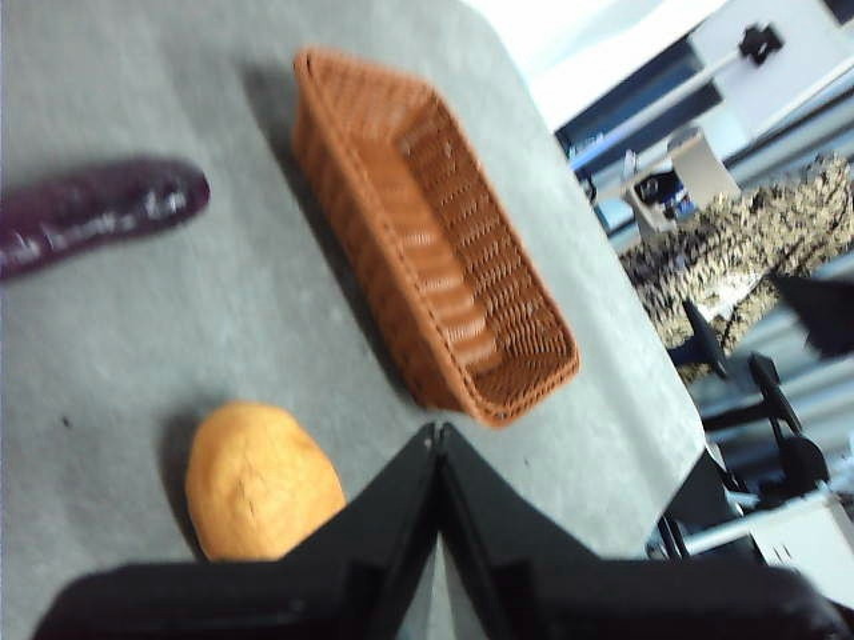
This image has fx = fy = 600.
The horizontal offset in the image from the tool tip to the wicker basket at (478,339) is 0.034 m right.
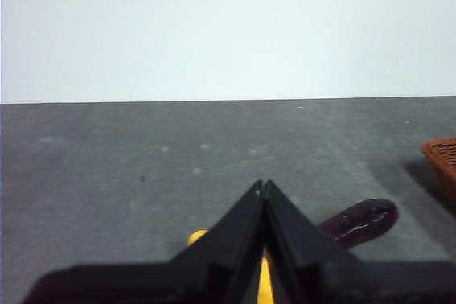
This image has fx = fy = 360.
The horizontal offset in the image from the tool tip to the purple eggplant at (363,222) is 0.116 m right.
